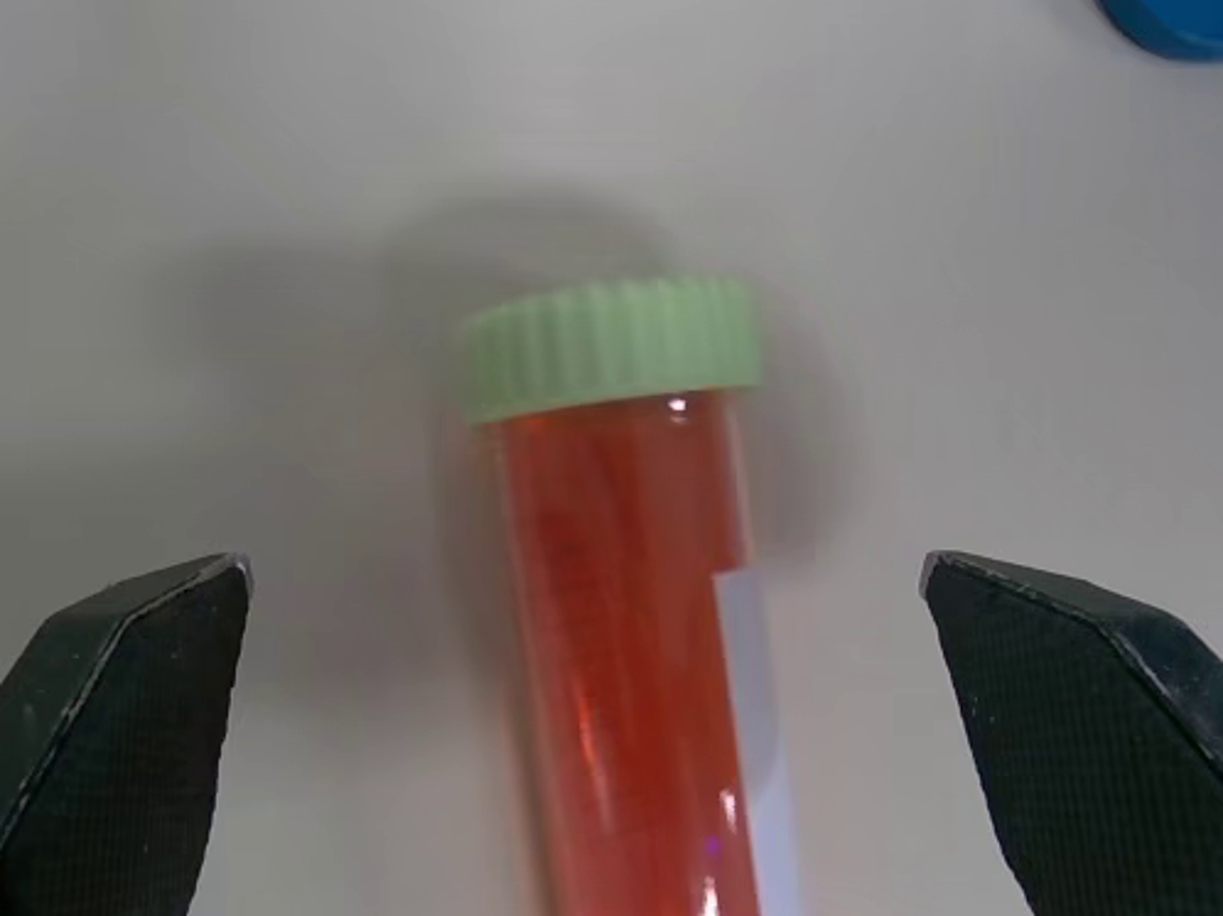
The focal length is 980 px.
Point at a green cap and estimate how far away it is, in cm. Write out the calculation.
Position in the image: (595, 342)
Edges: (469, 363), (755, 323)
Apparent size = √((755 - 469)² + (363 - 323)²) = 289 px
Physical size ≈ 3.2 cm
Depth = focal length · physical size / apparent size = 980 · 3.2 / 289 = 10.9 cm
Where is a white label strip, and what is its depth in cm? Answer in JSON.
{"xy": [737, 588], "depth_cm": 11.8}
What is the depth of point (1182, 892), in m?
0.064
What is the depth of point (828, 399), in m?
0.126
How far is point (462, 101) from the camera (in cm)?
12.4
